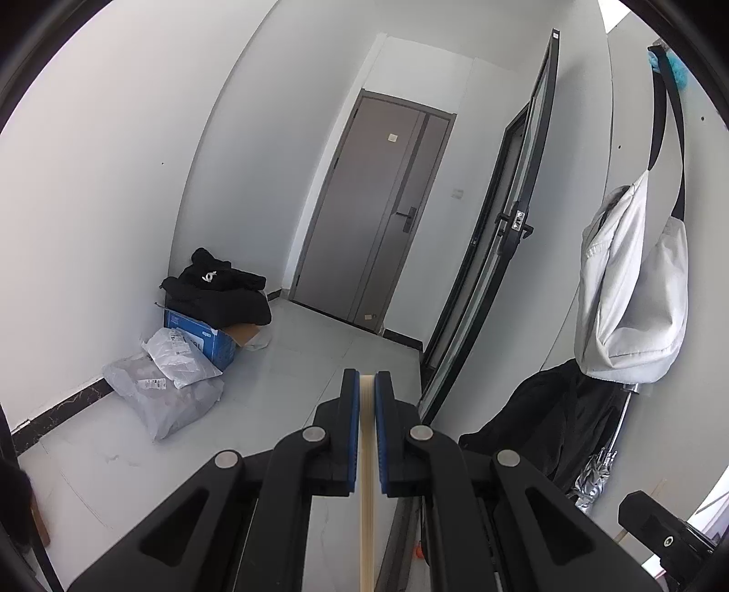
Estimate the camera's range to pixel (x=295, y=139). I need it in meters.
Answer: 1.551 m
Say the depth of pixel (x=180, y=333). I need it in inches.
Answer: 38.5 in
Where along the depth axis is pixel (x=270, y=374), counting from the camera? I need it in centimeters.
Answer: 134.7 cm
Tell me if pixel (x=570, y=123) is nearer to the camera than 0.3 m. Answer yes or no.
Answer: no
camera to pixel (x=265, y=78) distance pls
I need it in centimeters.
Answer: 95.1 cm
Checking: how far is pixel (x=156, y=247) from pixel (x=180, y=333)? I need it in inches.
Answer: 14.2 in
